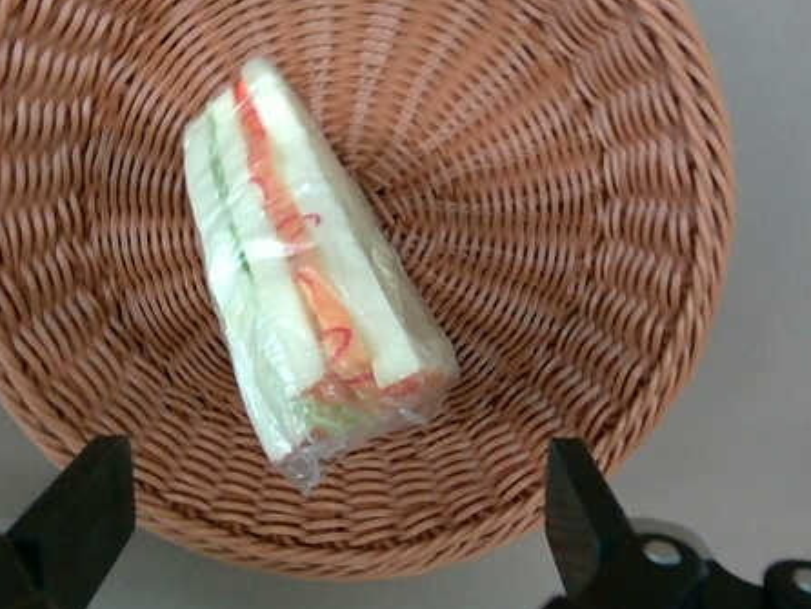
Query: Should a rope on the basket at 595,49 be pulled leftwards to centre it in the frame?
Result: yes
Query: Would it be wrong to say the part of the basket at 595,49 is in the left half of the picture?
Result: yes
